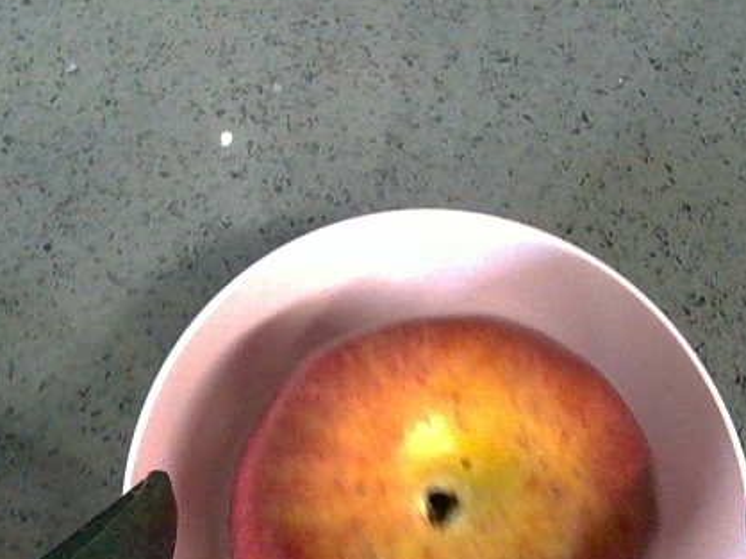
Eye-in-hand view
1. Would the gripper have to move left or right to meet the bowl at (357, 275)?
left
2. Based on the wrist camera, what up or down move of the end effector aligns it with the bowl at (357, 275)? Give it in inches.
up 0.3 in
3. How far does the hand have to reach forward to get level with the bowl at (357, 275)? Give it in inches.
2.4 in
